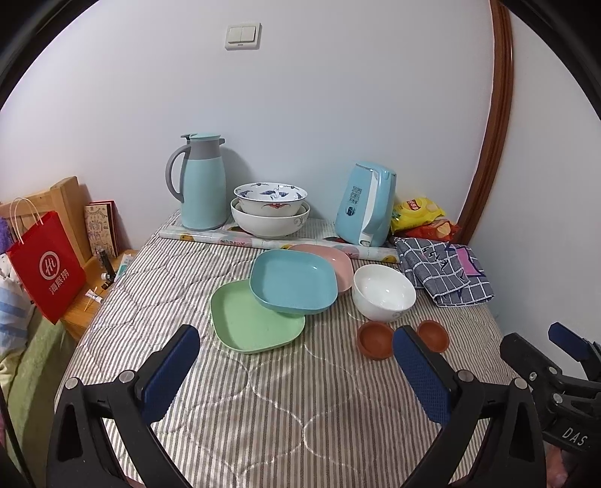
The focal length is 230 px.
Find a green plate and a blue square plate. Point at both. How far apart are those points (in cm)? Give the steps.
Green plate: pixel (245, 326), depth ~ 35.4 cm
Blue square plate: pixel (289, 282), depth ~ 40.1 cm
Difference across the image ~ 9.7 cm
Depth difference = 40.1 - 35.4 = 4.7 cm
Distance = sqrt(difference across the image**2 + depth difference**2) = sqrt(9.7**2 + 4.7**2) = 10.8 cm
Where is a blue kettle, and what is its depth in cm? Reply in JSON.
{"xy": [203, 197], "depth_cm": 51.0}
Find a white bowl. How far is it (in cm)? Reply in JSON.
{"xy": [382, 294], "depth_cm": 42.8}
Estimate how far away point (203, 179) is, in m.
0.486
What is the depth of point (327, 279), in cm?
39.6
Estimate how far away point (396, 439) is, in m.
0.224
